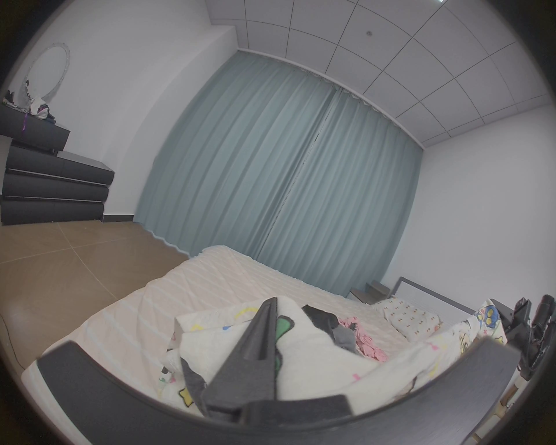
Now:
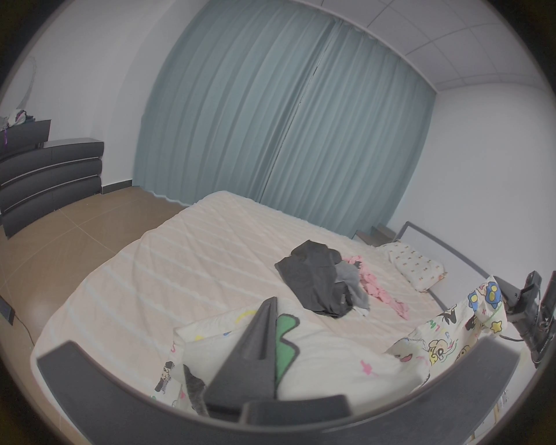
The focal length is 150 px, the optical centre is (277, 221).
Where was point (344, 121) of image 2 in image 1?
[340, 185]
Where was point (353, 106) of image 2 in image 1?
[348, 171]
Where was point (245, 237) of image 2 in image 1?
[244, 299]
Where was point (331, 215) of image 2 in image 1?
[327, 273]
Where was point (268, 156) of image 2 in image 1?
[268, 215]
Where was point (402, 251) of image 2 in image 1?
[397, 307]
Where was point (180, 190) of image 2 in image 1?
[180, 235]
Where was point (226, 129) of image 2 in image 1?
[231, 185]
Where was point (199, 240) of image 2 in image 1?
[201, 300]
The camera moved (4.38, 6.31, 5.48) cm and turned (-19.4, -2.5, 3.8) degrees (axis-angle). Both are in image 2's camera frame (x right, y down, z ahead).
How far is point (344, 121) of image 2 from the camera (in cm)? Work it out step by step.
In image 1: (340, 185)
Lens distortion: too large to triangulate
Estimated depth ≈ 128.9 cm
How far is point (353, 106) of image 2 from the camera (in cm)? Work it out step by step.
In image 1: (348, 171)
Lens distortion: too large to triangulate
Estimated depth ≈ 122.4 cm
